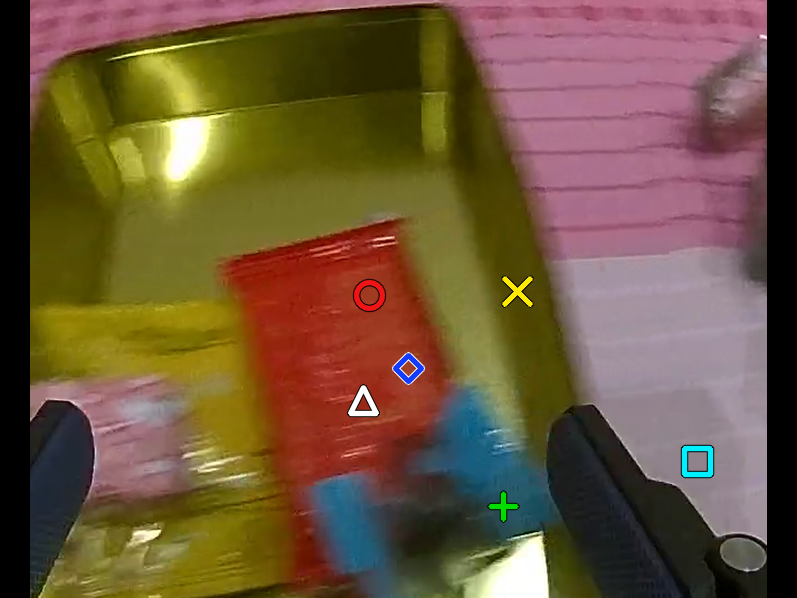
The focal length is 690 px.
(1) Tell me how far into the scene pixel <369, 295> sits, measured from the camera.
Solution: ~21.0 centimeters
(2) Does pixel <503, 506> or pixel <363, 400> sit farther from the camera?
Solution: pixel <363, 400>
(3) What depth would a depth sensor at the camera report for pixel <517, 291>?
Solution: ~23.0 centimeters
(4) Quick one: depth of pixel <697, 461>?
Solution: ~20.9 centimeters
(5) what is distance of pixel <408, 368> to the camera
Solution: ~19.6 centimeters
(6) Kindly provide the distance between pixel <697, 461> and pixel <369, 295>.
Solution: ~12.2 centimeters
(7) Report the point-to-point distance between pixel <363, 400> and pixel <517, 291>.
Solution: ~7.0 centimeters
